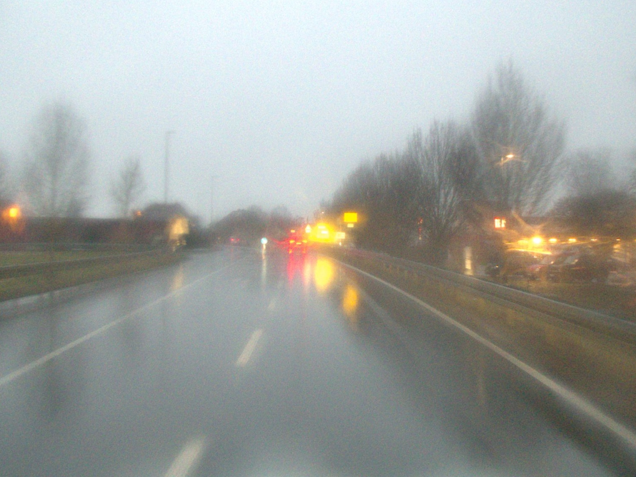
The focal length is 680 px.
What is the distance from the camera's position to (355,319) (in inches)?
1903

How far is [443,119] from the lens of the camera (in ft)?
111

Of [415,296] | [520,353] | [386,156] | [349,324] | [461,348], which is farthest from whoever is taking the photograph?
[349,324]

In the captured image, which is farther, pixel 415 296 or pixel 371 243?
pixel 371 243

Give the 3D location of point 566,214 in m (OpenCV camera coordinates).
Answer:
(13.33, -1.22, 36.29)

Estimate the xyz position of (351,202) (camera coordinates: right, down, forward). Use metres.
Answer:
(2.41, -2.50, 48.43)

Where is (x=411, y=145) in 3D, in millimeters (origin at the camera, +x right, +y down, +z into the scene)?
(4667, -4430, 33673)

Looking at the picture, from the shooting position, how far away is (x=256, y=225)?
69.3m

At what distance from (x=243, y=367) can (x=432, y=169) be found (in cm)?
2517

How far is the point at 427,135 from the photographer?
1328 inches

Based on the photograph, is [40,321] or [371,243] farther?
[371,243]

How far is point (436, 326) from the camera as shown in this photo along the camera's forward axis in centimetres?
1333

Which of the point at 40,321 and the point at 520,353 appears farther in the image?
the point at 40,321

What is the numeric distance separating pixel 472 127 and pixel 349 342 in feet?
92.6

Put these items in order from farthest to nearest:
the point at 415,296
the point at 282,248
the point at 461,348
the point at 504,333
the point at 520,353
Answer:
the point at 282,248, the point at 415,296, the point at 461,348, the point at 504,333, the point at 520,353

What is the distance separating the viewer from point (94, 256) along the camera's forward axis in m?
54.5

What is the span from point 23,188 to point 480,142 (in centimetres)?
2017

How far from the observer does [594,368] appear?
8.04m

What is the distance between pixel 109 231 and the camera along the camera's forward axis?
219 feet

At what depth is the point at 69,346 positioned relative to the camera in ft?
30.2

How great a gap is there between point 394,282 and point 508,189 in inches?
202

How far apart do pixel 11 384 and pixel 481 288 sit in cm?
912

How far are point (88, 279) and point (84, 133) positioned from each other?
791 cm
